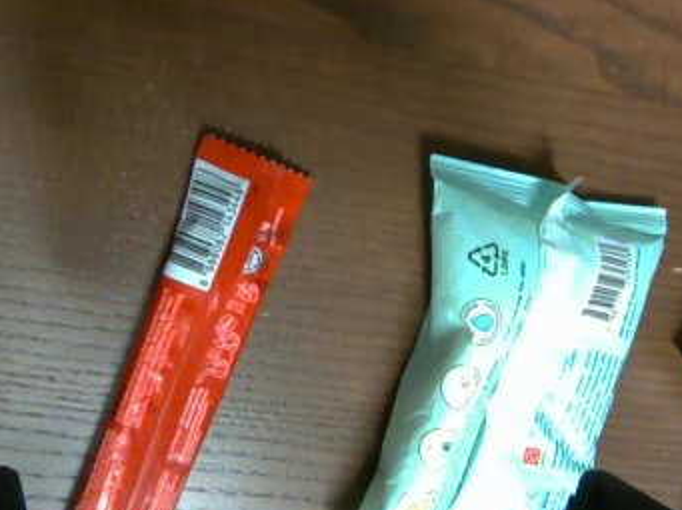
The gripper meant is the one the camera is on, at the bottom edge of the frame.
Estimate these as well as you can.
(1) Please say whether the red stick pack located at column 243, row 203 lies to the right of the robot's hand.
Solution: Nope.
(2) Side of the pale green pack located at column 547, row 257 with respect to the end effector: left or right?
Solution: Right.
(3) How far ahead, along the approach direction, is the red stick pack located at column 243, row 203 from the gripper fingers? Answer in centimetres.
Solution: 10 cm.
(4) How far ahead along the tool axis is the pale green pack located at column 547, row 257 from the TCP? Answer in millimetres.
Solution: 96 mm.
